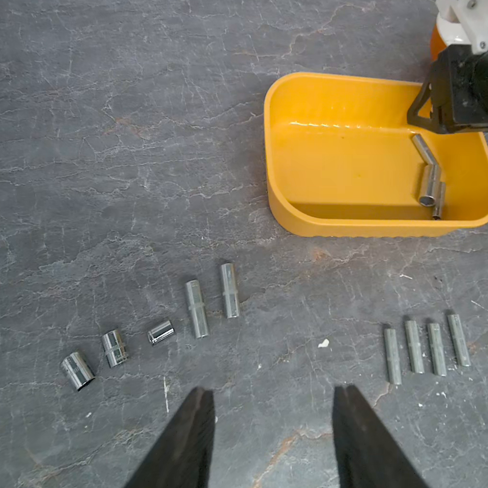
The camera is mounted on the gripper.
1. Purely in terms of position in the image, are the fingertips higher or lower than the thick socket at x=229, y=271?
In the image, the fingertips appear lower than the thick socket at x=229, y=271.
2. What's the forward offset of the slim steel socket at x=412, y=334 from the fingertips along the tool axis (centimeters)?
17.5 cm from the fingertips.
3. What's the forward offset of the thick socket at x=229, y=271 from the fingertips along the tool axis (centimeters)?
19.1 cm from the fingertips.
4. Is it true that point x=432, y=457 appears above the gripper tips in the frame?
No.
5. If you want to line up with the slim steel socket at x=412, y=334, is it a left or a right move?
My answer: right.
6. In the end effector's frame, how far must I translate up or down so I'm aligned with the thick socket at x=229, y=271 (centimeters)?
It's 9.6 cm down in the gripper's frame.
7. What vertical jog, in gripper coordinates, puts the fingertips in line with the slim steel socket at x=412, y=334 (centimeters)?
Shift 15.6 cm down.
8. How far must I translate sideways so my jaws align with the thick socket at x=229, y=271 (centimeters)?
Something like 4.1 cm to the left.
